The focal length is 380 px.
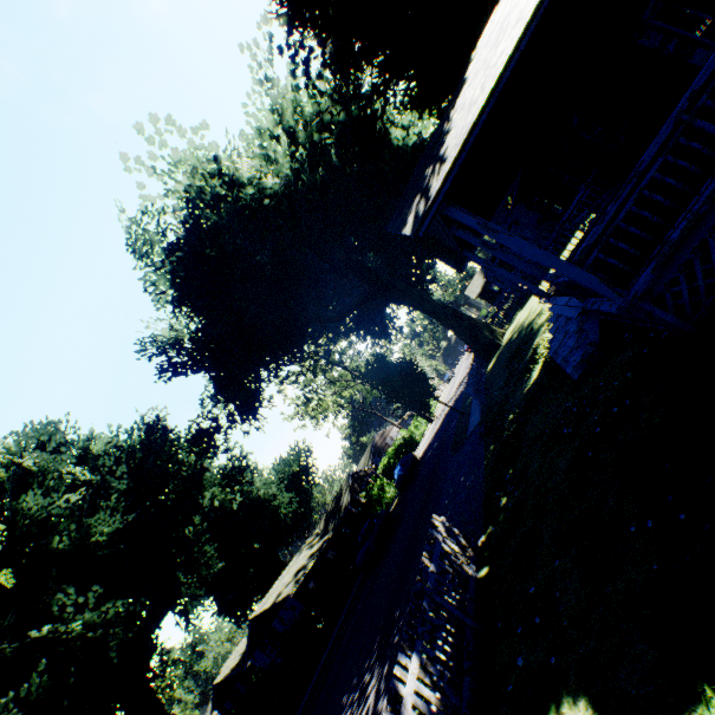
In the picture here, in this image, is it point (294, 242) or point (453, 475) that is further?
point (294, 242)

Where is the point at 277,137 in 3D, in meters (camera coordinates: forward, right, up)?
(19.76, -4.11, 11.32)

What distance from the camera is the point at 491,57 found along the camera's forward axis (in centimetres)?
710

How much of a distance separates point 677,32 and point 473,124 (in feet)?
44.7

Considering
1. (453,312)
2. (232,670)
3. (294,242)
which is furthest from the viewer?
(232,670)

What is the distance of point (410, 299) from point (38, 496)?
2809cm

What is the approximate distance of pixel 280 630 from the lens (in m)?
37.9

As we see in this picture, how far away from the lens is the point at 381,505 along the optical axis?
117 ft

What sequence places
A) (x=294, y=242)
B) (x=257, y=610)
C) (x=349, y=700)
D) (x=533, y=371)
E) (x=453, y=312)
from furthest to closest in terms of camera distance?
1. (x=257, y=610)
2. (x=453, y=312)
3. (x=294, y=242)
4. (x=533, y=371)
5. (x=349, y=700)

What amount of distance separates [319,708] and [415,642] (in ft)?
41.9

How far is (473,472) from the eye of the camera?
13.4 m

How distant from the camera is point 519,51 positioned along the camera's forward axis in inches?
217

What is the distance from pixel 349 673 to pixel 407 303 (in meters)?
25.7

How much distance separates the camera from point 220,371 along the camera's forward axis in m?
33.7

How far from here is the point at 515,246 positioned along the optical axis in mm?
6353

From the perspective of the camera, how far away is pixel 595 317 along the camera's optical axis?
8.59 m

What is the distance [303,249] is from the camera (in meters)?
27.9

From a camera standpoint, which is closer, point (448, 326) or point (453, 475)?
point (453, 475)

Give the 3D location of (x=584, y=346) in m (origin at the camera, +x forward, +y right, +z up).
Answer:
(8.75, 5.30, 0.24)

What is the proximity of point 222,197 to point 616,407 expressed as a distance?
25253mm

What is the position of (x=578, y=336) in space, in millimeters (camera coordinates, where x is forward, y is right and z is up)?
(9101, 5364, 510)

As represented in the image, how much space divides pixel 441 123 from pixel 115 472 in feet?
102

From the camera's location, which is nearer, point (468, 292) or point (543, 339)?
point (543, 339)
